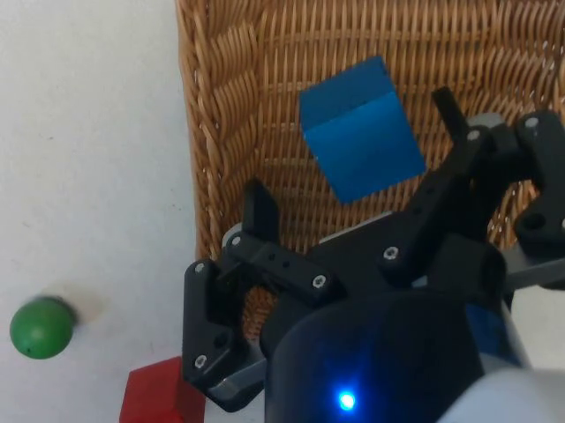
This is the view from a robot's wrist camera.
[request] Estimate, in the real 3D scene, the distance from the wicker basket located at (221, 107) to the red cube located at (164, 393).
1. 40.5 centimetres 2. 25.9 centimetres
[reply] 2
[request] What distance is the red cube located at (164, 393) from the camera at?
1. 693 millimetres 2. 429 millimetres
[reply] 2
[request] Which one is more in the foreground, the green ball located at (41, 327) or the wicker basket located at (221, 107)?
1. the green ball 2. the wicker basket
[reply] 2
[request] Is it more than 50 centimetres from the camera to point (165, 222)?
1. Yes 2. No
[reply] 2
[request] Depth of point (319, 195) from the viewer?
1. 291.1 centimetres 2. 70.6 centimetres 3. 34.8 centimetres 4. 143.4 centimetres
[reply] 3
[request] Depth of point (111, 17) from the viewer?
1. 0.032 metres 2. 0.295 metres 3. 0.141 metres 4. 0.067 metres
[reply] 2
